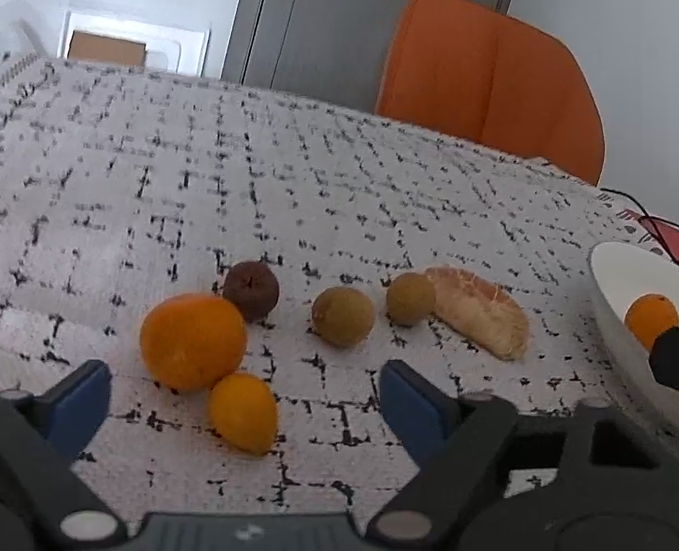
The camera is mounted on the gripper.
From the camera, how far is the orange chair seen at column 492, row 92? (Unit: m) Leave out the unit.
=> 0.854
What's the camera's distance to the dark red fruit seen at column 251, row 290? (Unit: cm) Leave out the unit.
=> 22.6
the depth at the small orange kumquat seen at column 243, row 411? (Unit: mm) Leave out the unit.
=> 173
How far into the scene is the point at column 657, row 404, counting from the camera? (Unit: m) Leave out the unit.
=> 0.257
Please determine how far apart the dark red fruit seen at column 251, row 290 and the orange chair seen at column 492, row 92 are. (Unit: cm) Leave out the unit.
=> 76.4
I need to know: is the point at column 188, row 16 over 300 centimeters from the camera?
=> No
